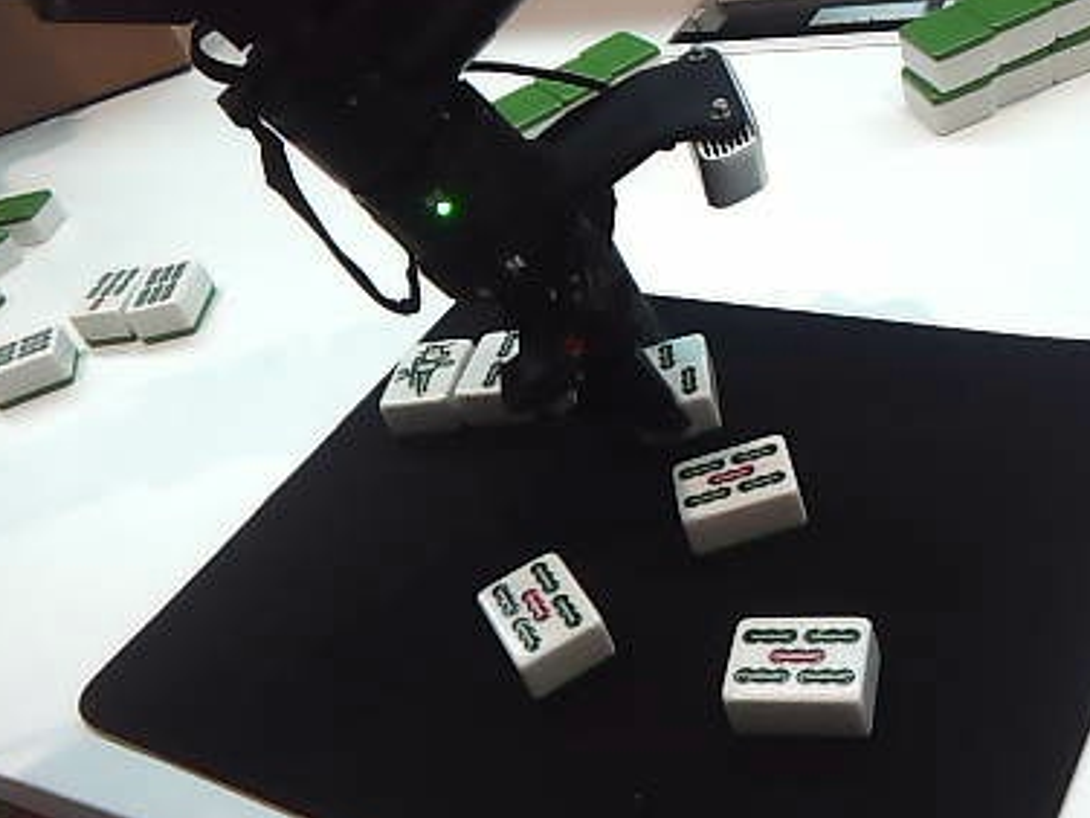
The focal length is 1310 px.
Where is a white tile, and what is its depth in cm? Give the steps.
Pixel: (552, 630)
Edge pixels: (505, 646), (588, 598)
Span in the image = √((588 - 505)² + (646 - 598)²) = 96 px
Actual span ≈ 3.2 cm
Distance from the camera = focal length · actual span / span in the image = 1310 · 3.2 / 96 = 43.7 cm
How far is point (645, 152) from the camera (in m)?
0.450
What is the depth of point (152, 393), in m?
0.682
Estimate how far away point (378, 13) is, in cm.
40.7
